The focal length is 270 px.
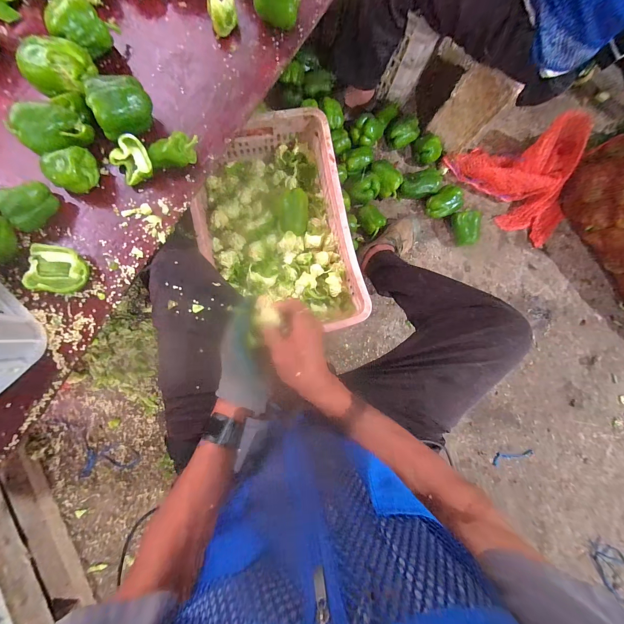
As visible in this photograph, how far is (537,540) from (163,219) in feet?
4.652

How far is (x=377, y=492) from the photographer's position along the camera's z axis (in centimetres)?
28.0

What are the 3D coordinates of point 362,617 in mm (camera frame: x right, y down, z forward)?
(34, 206, 184)

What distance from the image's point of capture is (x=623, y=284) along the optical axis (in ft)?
3.144

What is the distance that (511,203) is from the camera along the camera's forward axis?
0.986 metres

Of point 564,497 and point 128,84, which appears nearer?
point 128,84

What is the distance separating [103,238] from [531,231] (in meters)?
1.298

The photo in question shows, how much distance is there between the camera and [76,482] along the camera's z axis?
0.768 meters

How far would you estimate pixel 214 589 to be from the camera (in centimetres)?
23.1

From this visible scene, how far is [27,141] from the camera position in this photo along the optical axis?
0.445 m

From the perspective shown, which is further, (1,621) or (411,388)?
(1,621)

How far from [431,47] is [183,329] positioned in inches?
39.99

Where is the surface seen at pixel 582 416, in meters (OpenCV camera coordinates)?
(0.941, 0.363, 0.948)

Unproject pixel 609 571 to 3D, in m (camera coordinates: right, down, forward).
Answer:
(0.981, 0.856, 0.898)

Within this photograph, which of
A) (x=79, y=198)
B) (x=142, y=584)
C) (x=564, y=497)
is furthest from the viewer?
(x=564, y=497)

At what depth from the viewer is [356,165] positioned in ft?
2.879

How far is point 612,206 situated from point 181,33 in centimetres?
129.8

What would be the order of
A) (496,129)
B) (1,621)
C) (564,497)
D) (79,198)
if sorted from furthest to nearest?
(496,129) → (564,497) → (1,621) → (79,198)

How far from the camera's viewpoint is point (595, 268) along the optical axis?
3.304 ft

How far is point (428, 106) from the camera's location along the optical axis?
3.464 ft

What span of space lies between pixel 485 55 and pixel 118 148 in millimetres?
869

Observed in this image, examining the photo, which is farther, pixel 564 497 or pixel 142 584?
pixel 564 497

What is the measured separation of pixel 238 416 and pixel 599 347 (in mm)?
1323
